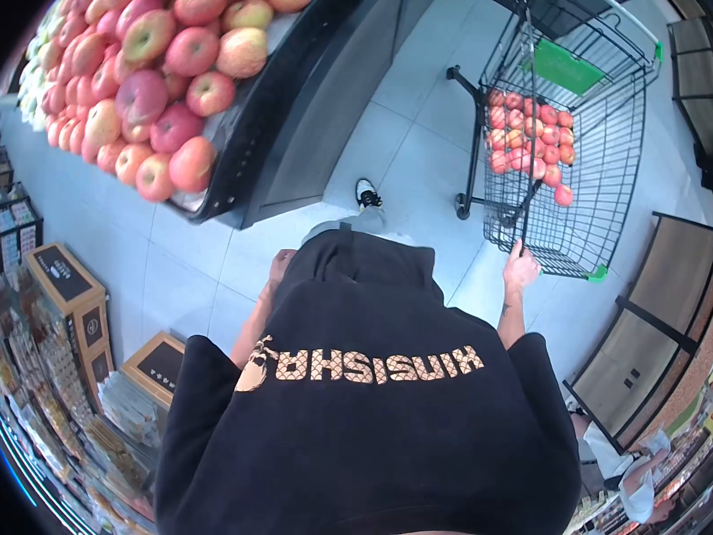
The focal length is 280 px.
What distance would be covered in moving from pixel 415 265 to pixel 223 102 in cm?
40.6

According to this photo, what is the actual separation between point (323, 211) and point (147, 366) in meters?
1.312

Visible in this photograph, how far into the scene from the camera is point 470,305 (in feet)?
4.515

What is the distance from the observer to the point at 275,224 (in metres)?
1.285

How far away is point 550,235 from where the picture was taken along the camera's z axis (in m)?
0.802

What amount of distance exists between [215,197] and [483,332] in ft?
1.380

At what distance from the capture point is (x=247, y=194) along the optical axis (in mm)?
458

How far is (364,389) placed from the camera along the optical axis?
0.735 feet

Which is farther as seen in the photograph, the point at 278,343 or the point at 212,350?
the point at 212,350

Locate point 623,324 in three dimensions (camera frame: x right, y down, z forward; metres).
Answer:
(1.651, 0.366, 1.063)

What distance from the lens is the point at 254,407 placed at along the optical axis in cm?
19.4

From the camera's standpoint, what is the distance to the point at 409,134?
1167 mm

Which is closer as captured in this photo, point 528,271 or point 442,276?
point 528,271

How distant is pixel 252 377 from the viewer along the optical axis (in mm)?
218

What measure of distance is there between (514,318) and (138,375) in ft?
5.197

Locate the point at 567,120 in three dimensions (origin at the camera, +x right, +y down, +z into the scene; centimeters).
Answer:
(75.4, -54.4, 66.9)

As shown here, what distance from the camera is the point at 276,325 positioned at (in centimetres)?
27.8

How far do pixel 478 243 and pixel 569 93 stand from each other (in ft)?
2.808

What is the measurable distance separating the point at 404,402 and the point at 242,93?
0.442 metres

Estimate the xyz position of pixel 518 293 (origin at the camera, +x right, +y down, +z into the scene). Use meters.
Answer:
(0.347, 0.056, 0.514)

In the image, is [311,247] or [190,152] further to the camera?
[311,247]

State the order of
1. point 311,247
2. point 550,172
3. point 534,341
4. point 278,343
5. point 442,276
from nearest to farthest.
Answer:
1. point 278,343
2. point 534,341
3. point 311,247
4. point 550,172
5. point 442,276

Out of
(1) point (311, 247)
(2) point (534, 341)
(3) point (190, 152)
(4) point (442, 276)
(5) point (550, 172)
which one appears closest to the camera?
(3) point (190, 152)
